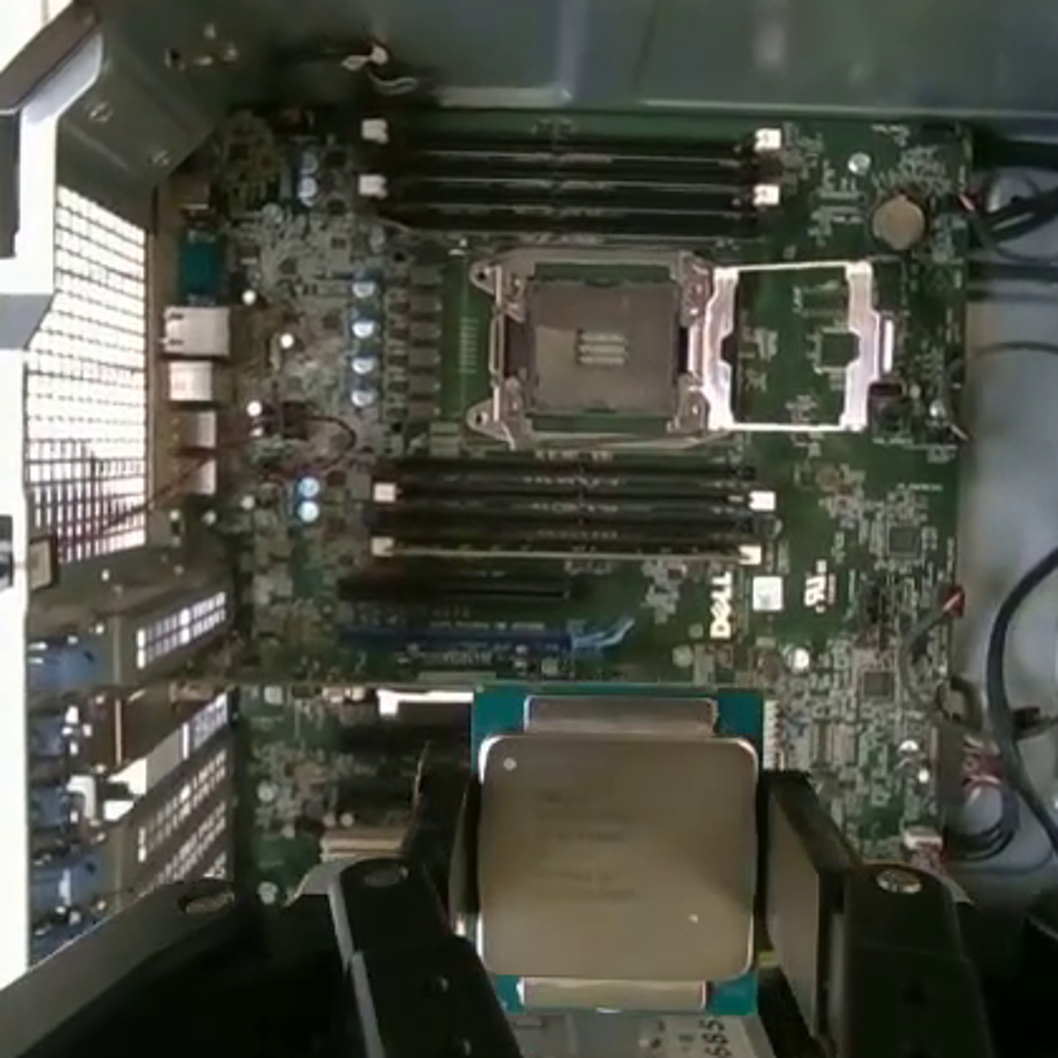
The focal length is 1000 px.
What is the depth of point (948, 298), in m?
0.390
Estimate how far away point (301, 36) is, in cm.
31.6
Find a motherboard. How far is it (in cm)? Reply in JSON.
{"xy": [590, 391], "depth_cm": 38.7}
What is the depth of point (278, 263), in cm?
38.6
